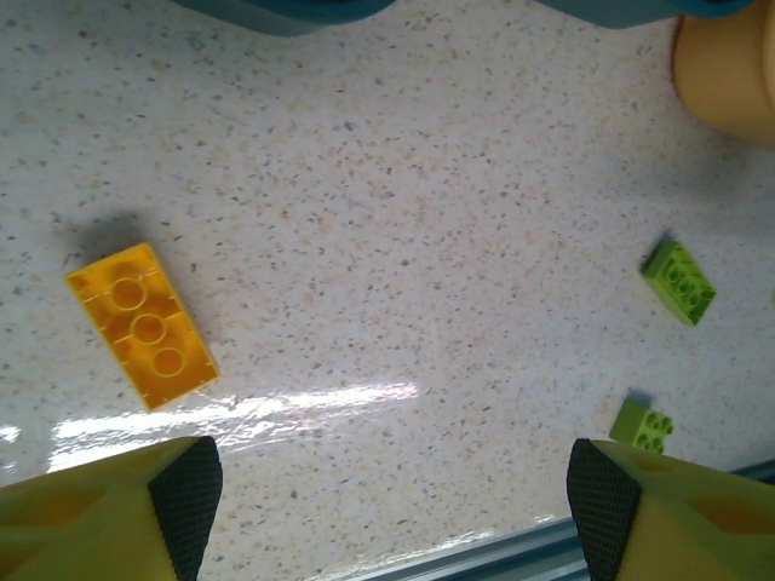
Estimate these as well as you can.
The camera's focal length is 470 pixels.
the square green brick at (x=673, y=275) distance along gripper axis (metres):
0.23
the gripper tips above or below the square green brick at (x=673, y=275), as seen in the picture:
below
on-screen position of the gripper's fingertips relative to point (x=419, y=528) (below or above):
above
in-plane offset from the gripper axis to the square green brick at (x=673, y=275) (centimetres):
right by 19, down by 7
